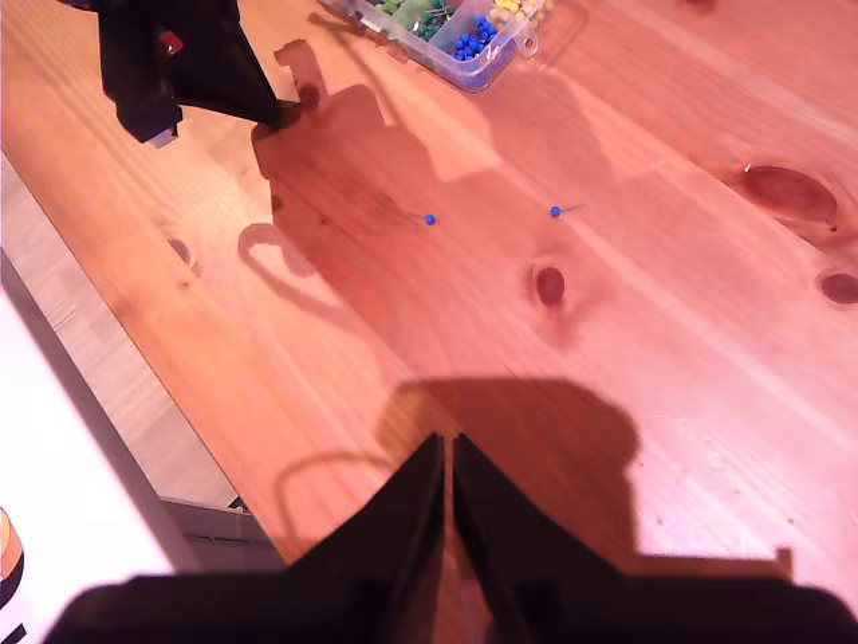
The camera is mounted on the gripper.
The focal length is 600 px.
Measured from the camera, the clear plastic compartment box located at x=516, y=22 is 26.7 centimetres away.
